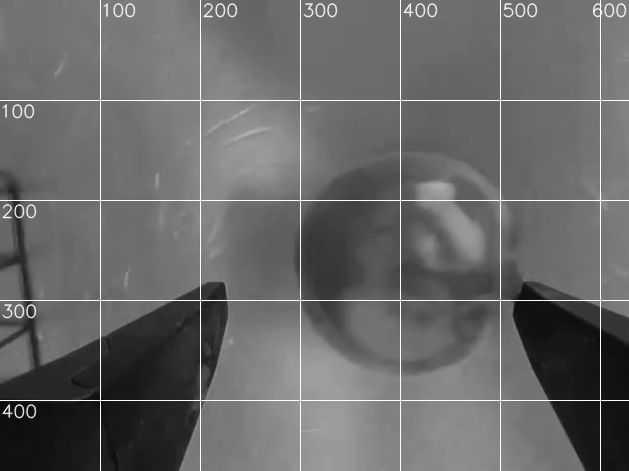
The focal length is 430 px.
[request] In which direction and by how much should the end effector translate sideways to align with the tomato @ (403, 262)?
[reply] 0.5 centimeters right.
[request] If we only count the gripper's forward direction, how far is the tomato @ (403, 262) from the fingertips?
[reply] 0.9 centimeters.
